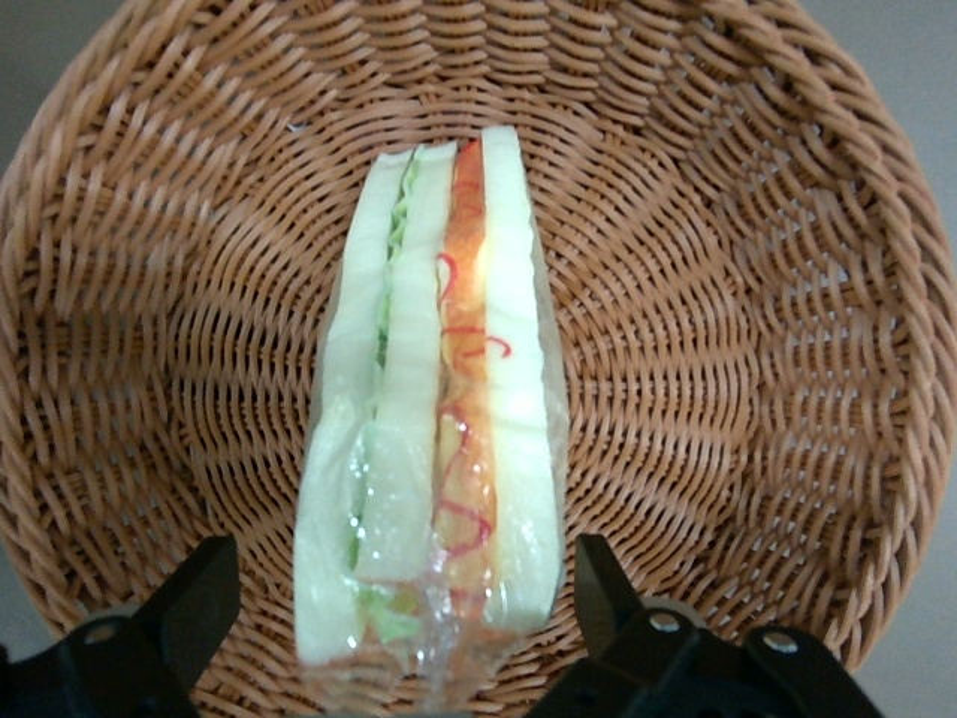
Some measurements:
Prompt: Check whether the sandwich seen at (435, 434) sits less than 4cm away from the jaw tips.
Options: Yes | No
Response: No

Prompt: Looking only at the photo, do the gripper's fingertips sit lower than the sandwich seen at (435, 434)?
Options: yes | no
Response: yes

